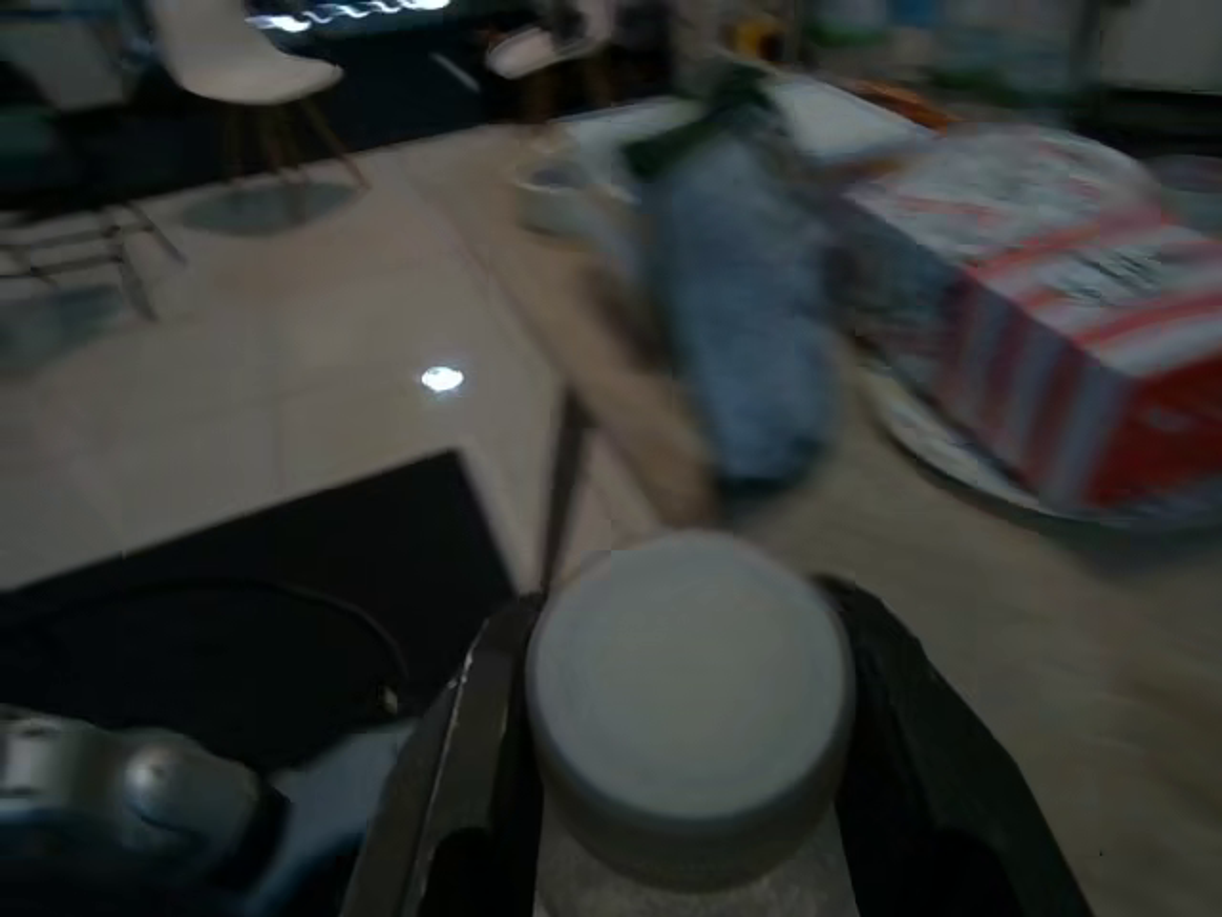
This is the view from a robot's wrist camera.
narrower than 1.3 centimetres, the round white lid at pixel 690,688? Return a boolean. False
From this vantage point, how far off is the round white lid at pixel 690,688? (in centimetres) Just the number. 7.7
